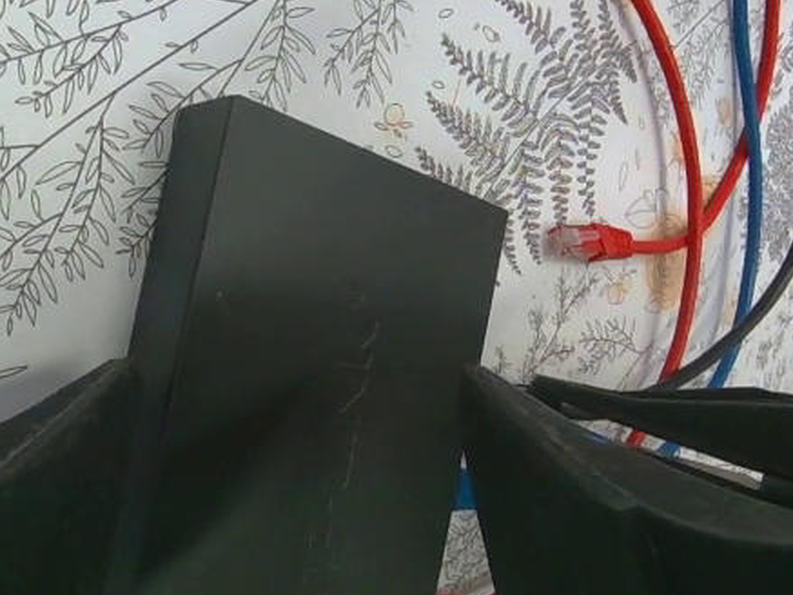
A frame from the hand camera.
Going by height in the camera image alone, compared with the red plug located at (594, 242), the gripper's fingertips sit lower.
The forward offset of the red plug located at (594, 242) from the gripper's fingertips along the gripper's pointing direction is 104 mm.
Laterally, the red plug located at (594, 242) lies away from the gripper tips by 110 mm right.
